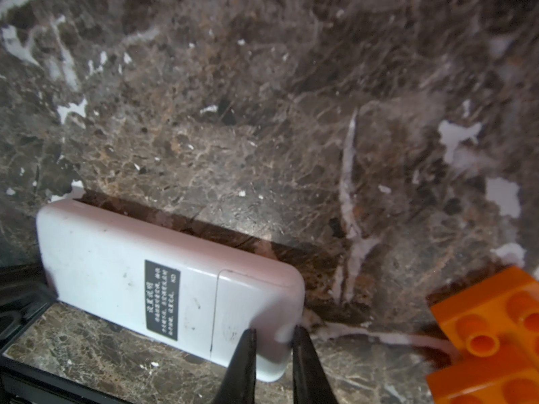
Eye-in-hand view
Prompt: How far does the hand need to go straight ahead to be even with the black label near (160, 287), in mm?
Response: 13 mm

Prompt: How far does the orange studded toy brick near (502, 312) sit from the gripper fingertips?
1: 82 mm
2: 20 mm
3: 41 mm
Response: 1

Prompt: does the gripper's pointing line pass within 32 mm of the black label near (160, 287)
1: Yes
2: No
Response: 2

